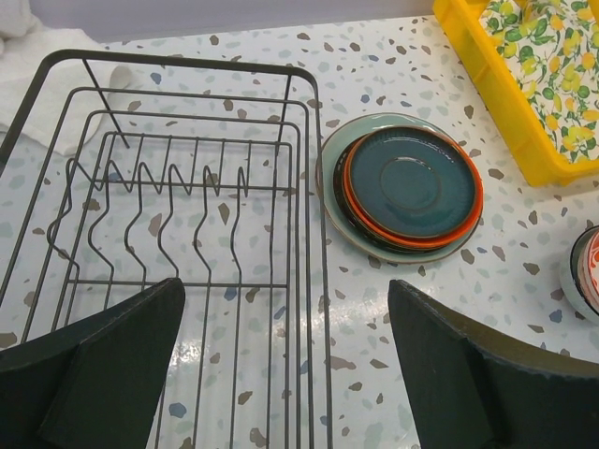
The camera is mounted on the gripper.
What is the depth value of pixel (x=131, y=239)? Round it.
15 inches
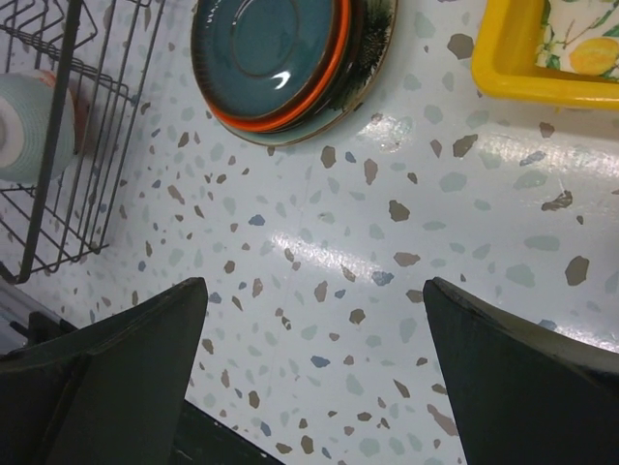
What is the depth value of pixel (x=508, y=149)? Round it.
10 inches
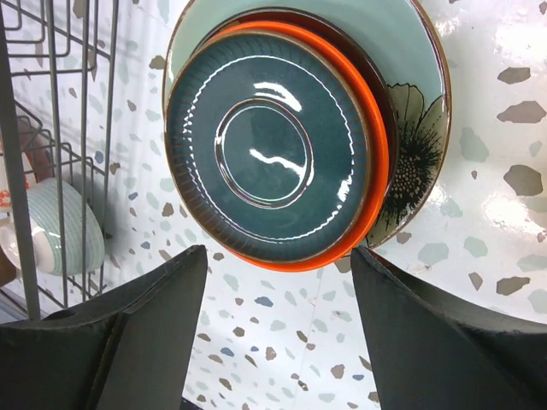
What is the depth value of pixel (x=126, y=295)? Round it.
3 inches
